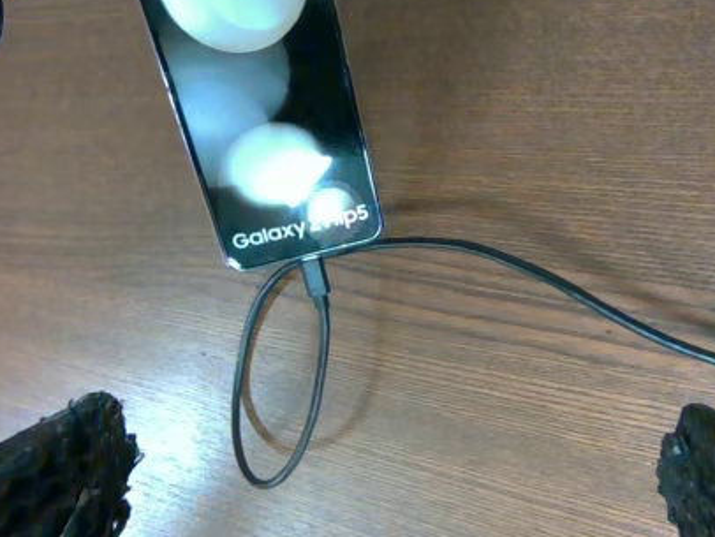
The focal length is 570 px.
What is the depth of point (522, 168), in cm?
24.9
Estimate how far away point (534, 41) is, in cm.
24.6
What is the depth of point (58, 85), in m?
0.383
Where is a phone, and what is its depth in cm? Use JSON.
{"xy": [265, 108], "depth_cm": 21.8}
